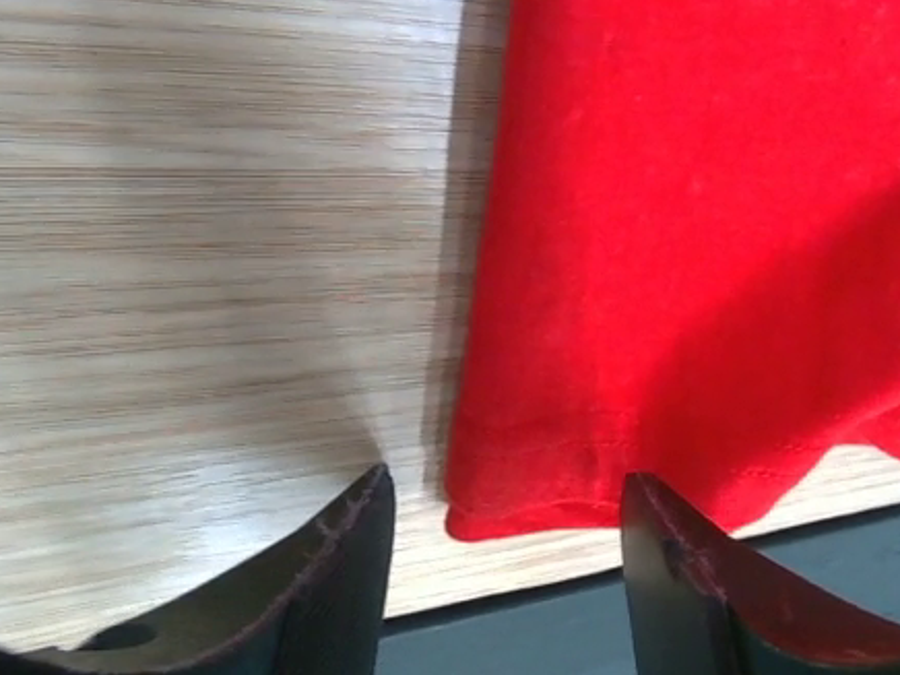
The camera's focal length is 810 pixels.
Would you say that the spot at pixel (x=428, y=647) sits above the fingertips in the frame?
no
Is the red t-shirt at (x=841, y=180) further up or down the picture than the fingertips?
up
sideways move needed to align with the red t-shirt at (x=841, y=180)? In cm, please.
right 6.2
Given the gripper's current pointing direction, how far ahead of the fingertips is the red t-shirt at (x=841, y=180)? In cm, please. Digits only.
4.4
